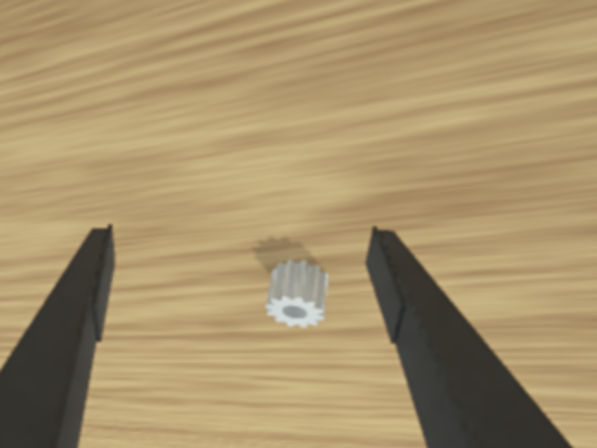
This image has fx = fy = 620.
Please tell me the depth of the gear at pixel x=297, y=290 as seen from the camera. -> ~31.4 cm
How far are the gear at pixel x=297, y=290 and point x=190, y=117 from each other? -> ~10.8 cm
What's the distance to point x=190, y=117 from the camera position? -> ~25.4 cm
